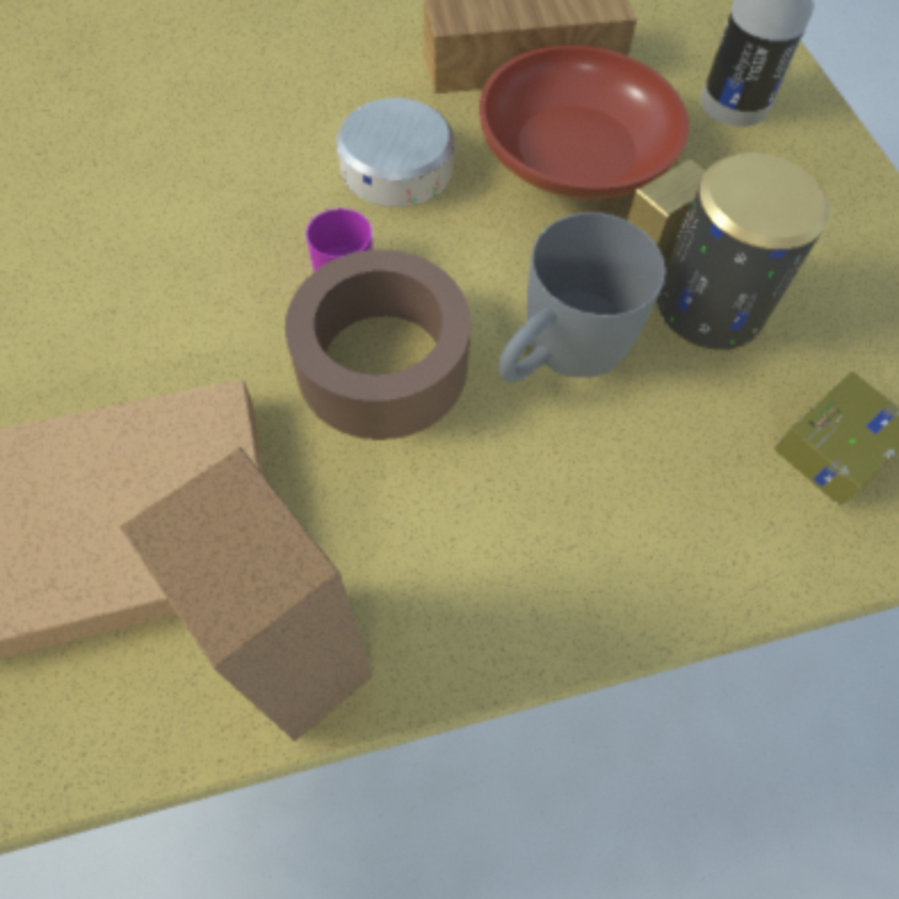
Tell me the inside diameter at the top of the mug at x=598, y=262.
8 cm
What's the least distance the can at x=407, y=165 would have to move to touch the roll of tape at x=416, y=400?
8 cm
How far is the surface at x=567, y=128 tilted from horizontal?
0 deg
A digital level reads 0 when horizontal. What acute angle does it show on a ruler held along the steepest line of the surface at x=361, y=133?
0 deg
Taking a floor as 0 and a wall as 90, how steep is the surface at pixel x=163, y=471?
0 deg
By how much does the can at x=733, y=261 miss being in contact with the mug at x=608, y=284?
2 cm
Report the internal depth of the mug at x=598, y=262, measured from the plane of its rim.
7 cm
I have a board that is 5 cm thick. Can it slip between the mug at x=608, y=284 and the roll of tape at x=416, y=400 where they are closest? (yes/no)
no
